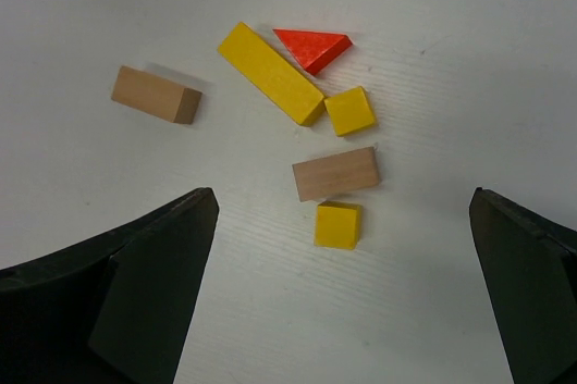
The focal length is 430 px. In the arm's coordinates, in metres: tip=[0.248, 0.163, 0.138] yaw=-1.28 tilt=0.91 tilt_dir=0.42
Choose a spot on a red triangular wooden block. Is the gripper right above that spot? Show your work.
Red triangular wooden block: at (312, 48)
Going straight down, the gripper lands at: (372, 181)
Offset right in the image ≈ -0.035 m
Offset up in the image ≈ 0.081 m
Image right, in the arm's axes = (cos(yaw), sin(yaw)) = (cos(-1.28), sin(-1.28)) = (0.287, -0.958)
Image up, in the arm's axes = (-sin(yaw), cos(yaw)) = (0.958, 0.287)
Move = offset right × image right + offset up × image up = -0.035 × (0.287, -0.958) + 0.081 × (0.958, 0.287) = (0.068, 0.057) m
Goal = tip + move = (0.248, 0.163) + (0.068, 0.057) = (0.316, 0.220) m
Distance to move = √(0.068² + 0.057²) = 0.089 m
Lined up (within 0.02 m)? 0.089 ≥ 0.02, so no
